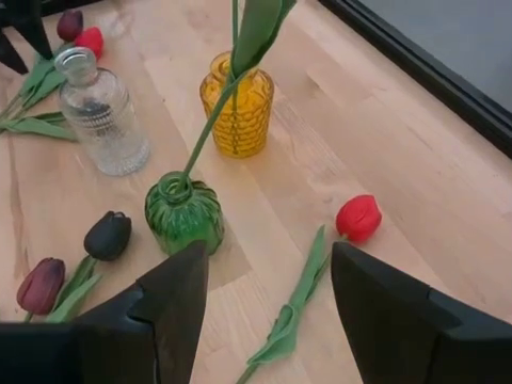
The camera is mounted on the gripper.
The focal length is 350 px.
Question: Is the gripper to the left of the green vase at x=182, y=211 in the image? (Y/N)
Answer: N.

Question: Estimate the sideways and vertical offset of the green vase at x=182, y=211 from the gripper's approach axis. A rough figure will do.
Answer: It's 6 cm left and 5 cm down.

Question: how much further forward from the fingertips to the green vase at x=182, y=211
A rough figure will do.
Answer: 16 cm in the pointing direction.

